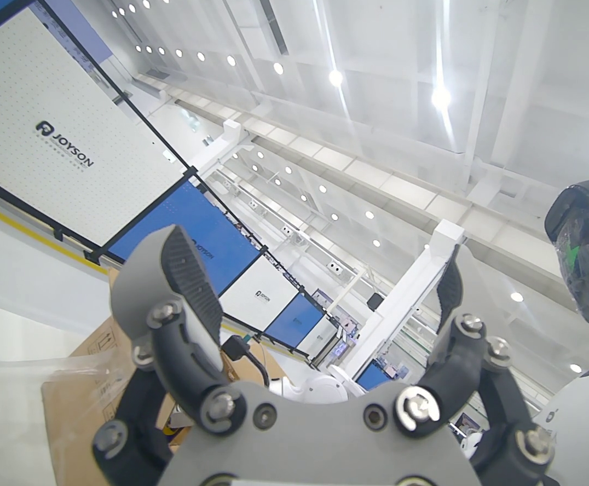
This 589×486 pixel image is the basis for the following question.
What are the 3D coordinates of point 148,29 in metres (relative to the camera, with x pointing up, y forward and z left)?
(10.194, 12.153, 7.082)

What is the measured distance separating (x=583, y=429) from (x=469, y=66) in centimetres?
834.4

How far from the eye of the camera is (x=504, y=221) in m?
7.579

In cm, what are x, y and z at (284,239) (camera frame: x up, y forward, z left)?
(14.0, 1162.8, 41.9)

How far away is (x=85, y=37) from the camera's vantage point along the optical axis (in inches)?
262.76

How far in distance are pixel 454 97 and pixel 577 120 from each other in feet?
9.849

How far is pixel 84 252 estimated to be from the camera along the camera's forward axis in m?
2.390

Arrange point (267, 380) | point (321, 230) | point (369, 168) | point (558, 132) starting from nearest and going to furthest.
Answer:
point (267, 380)
point (558, 132)
point (369, 168)
point (321, 230)

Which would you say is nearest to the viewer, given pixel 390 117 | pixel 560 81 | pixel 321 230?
pixel 560 81

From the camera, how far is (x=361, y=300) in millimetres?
10453

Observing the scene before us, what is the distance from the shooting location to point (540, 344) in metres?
7.994

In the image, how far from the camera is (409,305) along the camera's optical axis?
8.147 m

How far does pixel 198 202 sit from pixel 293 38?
895.0 centimetres

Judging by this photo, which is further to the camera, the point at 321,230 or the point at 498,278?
the point at 321,230

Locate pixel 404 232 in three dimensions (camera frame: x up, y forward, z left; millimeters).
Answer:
(440, 10522, -4592)

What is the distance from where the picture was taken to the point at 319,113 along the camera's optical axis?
1031.7 cm

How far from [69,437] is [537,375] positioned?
12.216 metres

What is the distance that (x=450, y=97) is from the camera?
6759 millimetres

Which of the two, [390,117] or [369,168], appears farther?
[369,168]

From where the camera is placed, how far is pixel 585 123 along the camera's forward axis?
4762 millimetres

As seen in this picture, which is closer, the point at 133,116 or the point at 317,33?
the point at 133,116

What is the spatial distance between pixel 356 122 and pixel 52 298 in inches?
395.94

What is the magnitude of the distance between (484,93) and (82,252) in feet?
28.235
